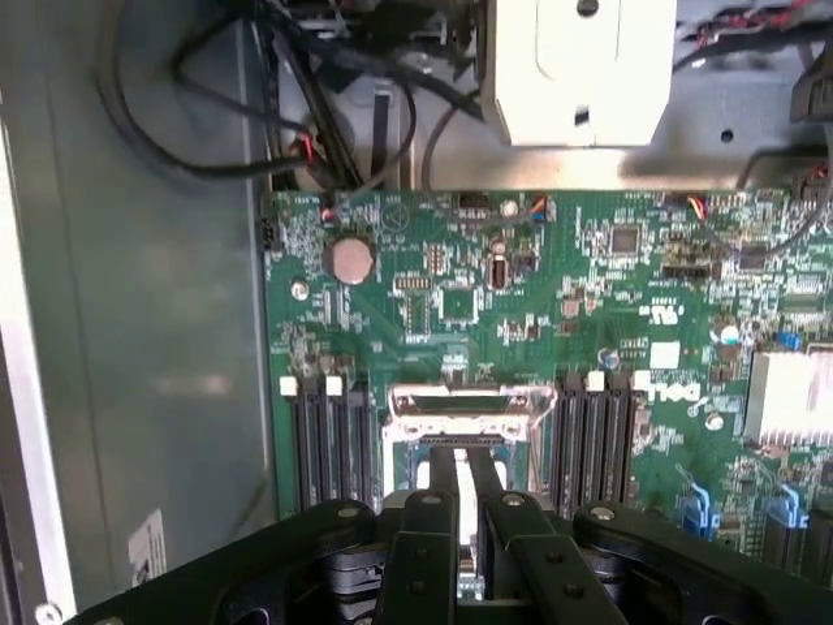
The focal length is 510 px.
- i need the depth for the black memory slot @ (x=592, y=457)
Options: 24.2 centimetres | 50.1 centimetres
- 24.2 centimetres
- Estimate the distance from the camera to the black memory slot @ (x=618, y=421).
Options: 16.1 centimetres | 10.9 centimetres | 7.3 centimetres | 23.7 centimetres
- 23.7 centimetres
